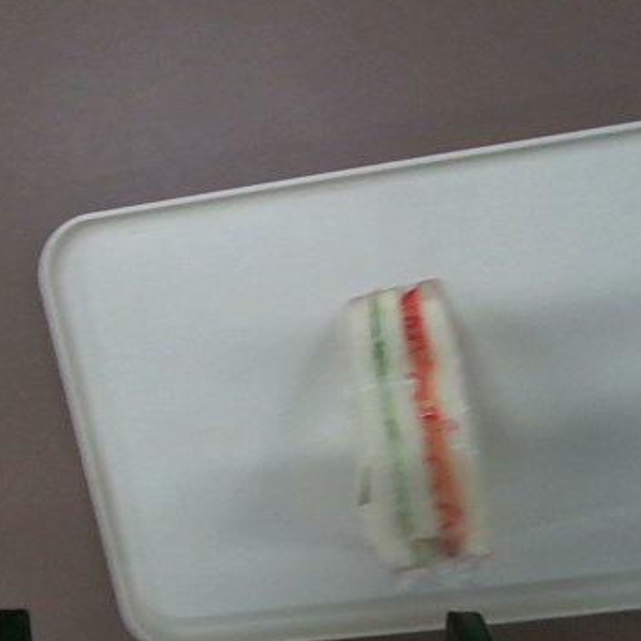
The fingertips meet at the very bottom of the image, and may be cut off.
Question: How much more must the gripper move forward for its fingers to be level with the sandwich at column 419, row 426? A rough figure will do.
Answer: ~169 millimeters

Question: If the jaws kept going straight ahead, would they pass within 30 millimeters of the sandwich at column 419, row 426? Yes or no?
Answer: No

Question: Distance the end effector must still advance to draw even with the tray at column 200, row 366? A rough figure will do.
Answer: ~237 millimeters

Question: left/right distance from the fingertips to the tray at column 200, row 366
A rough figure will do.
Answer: Left: 40 millimeters

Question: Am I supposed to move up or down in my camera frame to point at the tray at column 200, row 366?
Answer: Up

